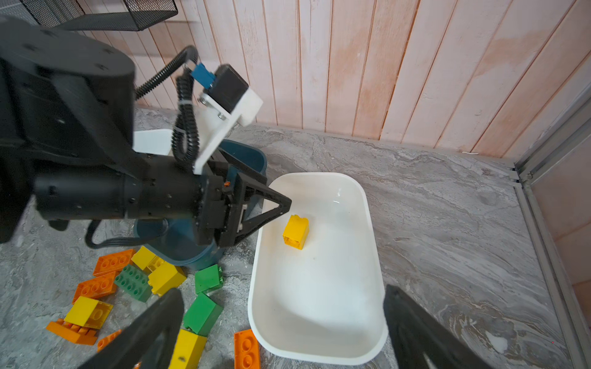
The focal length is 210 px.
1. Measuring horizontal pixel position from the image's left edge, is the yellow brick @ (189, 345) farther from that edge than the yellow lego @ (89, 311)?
yes
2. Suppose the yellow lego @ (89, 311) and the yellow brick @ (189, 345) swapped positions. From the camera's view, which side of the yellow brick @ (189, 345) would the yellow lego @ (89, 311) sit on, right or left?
right
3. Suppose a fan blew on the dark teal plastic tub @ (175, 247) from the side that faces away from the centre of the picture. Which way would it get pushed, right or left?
right
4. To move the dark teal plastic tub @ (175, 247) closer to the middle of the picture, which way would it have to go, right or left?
right
